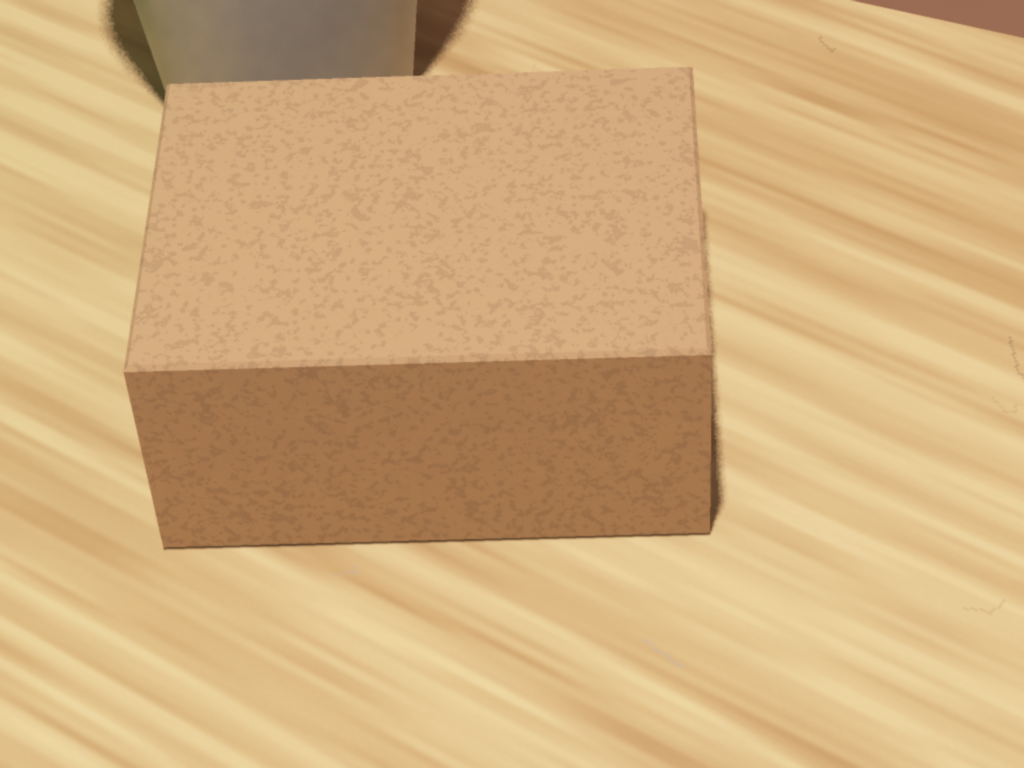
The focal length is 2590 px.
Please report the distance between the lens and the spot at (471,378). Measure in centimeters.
About 42.7 cm

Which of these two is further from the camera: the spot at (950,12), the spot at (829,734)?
The spot at (950,12)

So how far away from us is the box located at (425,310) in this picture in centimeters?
About 43.1 cm

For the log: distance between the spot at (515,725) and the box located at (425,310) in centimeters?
About 7.1 cm

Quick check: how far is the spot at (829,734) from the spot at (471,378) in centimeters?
About 8.3 cm

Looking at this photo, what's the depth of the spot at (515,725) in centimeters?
About 42.9 cm

